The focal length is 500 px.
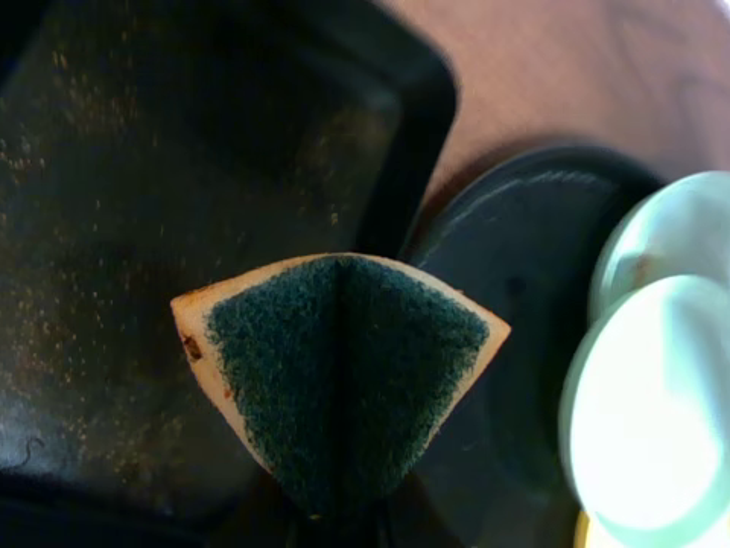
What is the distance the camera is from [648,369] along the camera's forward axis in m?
0.36

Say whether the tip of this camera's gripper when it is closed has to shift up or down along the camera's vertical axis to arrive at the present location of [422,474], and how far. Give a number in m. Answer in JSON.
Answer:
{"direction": "down", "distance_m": 0.084}

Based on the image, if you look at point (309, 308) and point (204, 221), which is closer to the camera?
point (309, 308)

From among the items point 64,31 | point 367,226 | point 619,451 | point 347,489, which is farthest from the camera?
point 619,451

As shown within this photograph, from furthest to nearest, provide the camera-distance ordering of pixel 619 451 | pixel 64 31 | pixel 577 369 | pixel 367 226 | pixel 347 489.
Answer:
pixel 619 451 → pixel 577 369 → pixel 367 226 → pixel 64 31 → pixel 347 489

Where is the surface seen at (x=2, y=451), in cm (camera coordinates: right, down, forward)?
(-14.8, 7.2, 19.1)

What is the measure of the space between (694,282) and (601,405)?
0.361ft

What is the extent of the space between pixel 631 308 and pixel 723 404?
125 millimetres

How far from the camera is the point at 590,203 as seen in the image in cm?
36.0

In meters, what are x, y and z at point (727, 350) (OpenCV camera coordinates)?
(0.265, 0.056, 0.374)

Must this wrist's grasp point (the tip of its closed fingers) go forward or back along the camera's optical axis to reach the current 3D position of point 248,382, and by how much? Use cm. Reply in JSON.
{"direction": "back", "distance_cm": 2.4}

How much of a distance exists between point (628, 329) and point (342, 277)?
0.32 metres

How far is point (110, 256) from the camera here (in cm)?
21.0

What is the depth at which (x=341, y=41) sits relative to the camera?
25.6 centimetres

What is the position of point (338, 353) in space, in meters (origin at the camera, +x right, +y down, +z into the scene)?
(-0.004, 0.012, 0.077)

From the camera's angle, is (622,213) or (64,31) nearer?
(64,31)

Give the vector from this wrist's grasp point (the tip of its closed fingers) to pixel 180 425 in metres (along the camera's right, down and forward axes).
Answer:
(-0.080, 0.037, 0.131)

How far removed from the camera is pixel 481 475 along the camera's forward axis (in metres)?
0.31

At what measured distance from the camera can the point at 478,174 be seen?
314mm

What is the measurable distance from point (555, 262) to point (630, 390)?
103 millimetres

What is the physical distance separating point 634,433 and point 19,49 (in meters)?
0.42

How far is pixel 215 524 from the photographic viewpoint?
233mm

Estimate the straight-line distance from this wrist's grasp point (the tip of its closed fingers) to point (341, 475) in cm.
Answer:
2.6

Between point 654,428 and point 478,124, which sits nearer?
point 478,124

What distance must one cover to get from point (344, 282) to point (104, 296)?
0.551 ft

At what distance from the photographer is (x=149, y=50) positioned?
0.22 m

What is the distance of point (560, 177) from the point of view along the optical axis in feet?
1.12
